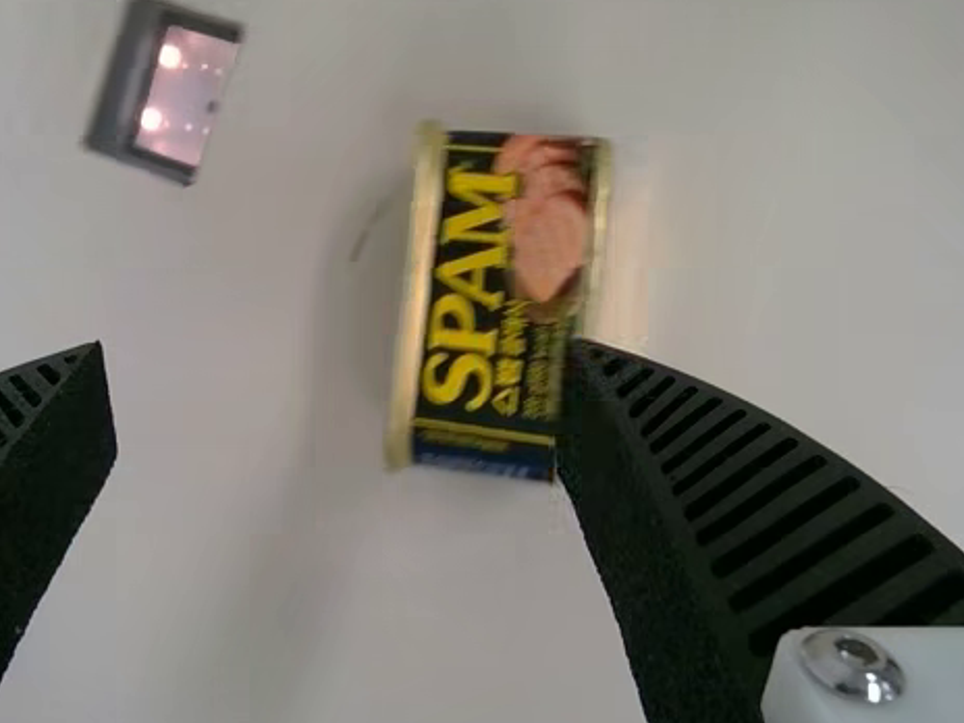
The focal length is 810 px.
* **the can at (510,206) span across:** 5 cm.
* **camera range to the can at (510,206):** 21 cm.
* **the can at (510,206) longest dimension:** 9 cm.
